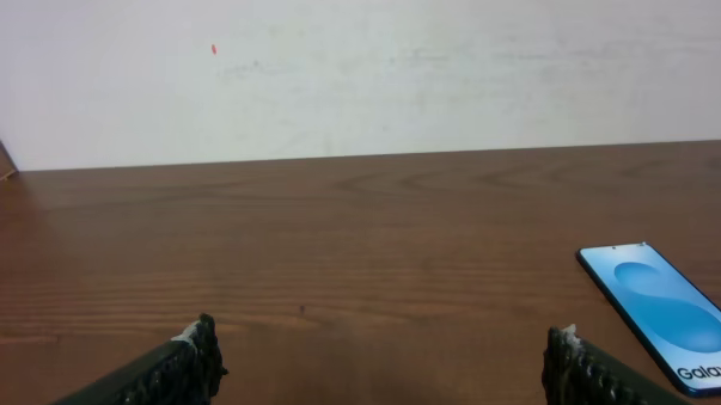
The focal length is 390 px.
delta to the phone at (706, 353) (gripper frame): right 23cm, down 14cm, forward 13cm
